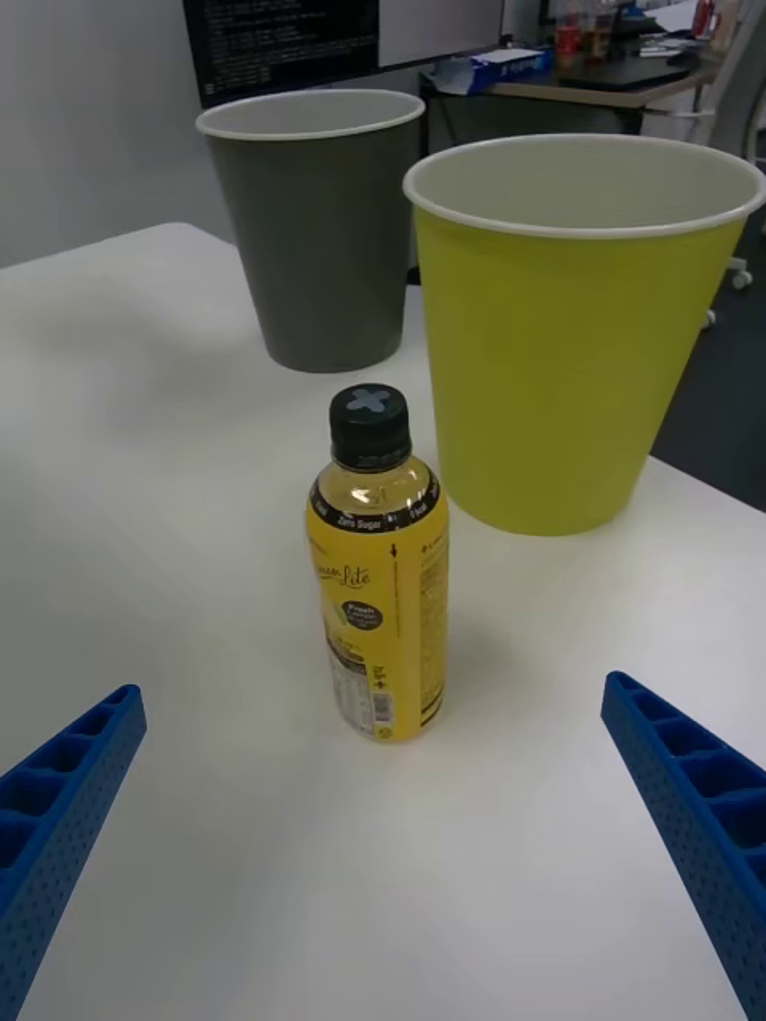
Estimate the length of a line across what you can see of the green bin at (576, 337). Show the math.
Real size: about 26.9 cm
Edge pixels: (578, 134), (625, 504)
Size in the image = sqrt((625 - 578)^2 + (504 - 134)^2) = 373 px
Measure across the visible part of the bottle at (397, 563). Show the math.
Real size: about 5.9 cm
Edge pixels: (313, 563), (447, 563)
Size in the image = 447 - 313 = 134 px
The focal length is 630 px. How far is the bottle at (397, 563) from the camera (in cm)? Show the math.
Distance from the camera = focal length * real size / size in the image = 630 * 5.9 / 134 = 27.7 cm
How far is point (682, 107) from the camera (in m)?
1.854
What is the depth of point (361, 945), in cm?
28.2
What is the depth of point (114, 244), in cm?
100.9
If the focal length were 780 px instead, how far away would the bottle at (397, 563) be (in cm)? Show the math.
Distance from the camera = focal length * real size / size in the image = 780 * 5.9 / 134 = 34.3 cm
